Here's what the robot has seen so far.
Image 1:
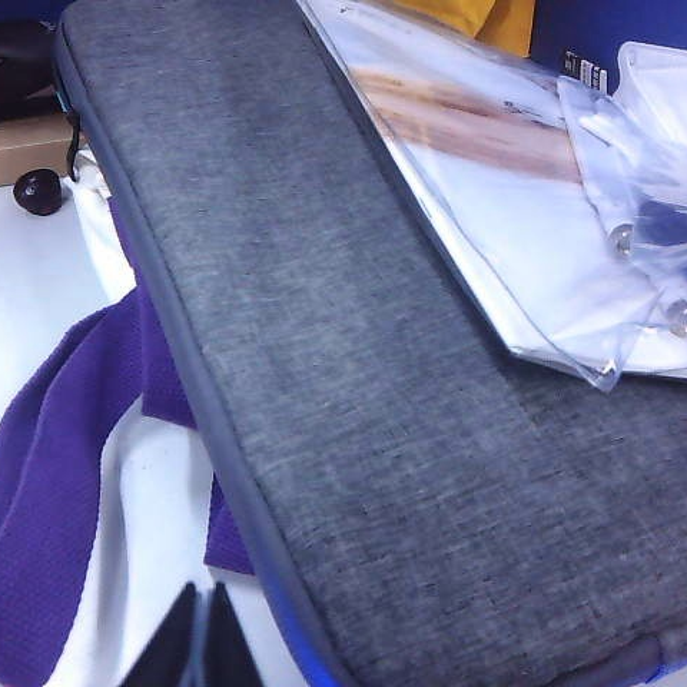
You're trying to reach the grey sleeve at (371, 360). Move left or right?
right

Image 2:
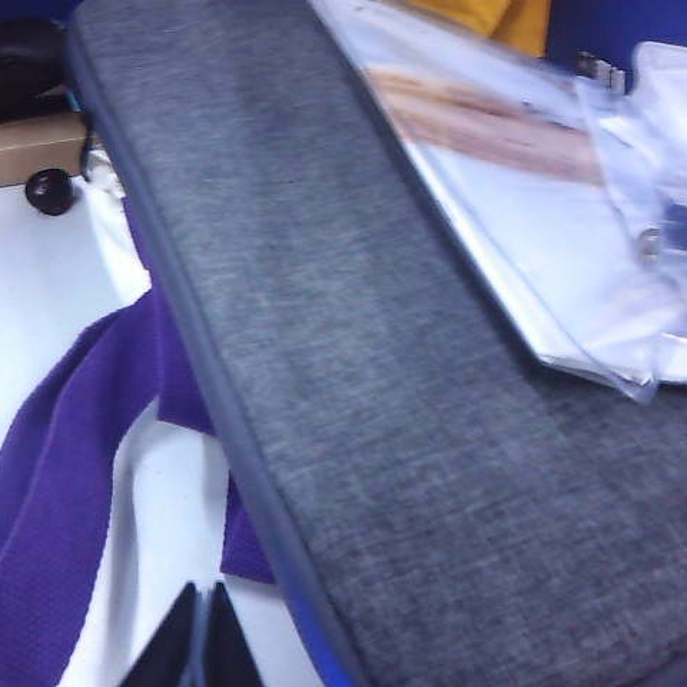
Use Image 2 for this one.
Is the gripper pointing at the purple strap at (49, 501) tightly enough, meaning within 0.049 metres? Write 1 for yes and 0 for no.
0

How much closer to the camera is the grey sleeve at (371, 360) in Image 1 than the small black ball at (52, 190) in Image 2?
0.230 metres

